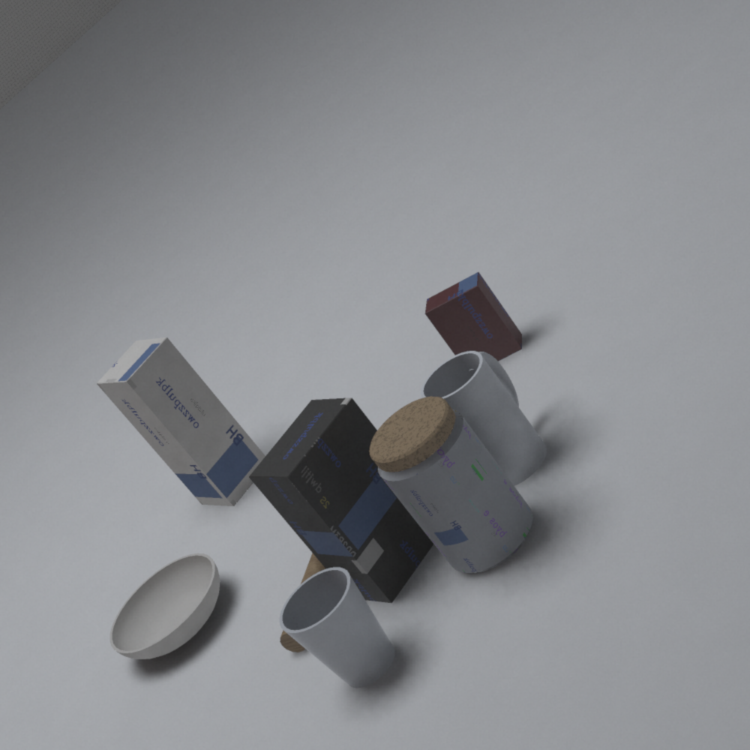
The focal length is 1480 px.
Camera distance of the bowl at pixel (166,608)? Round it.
1.5 m.
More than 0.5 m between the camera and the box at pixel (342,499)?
Yes.
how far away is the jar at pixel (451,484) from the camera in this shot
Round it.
1.2 m.
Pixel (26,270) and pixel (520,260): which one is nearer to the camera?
Pixel (520,260).
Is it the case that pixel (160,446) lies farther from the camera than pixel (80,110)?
No.
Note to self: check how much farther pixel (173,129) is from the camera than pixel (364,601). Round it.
2.0 m.
